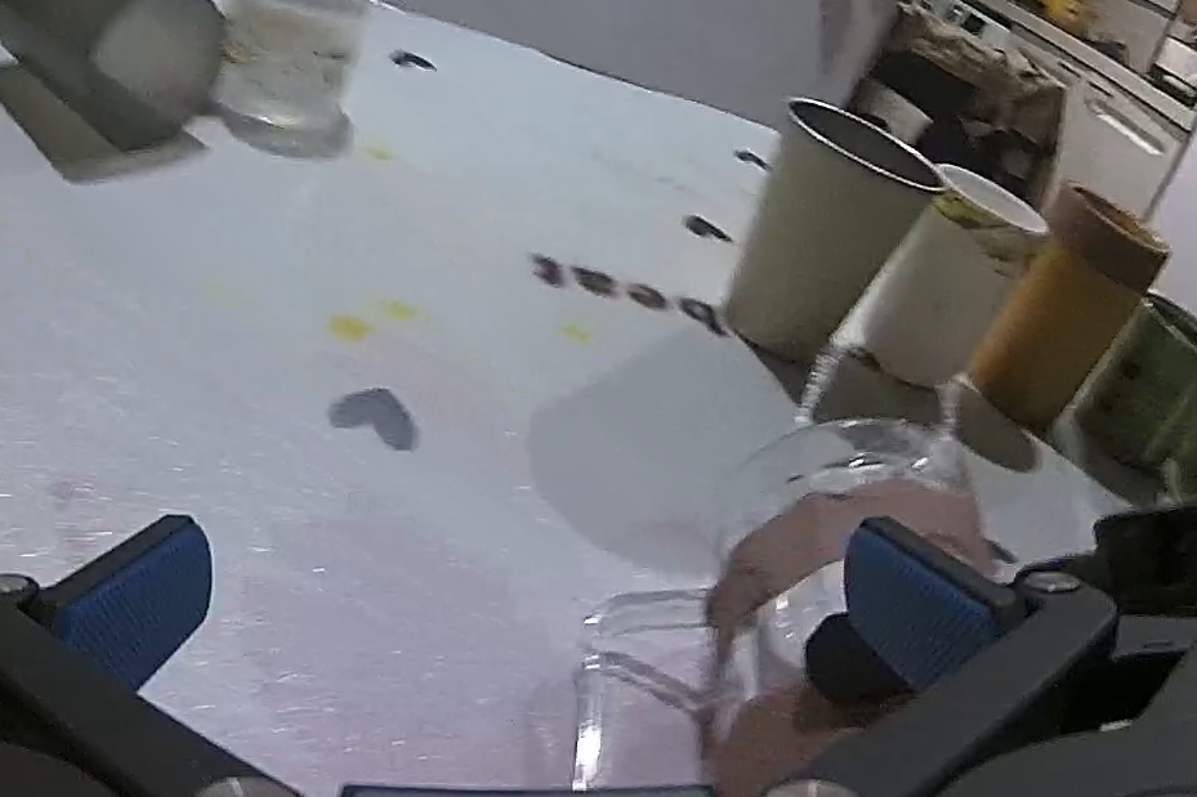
Input: What gripper opening do I need for the grey metal cup seen at column 848, row 189? (Unit: centimeters)
Output: ~6.2 cm
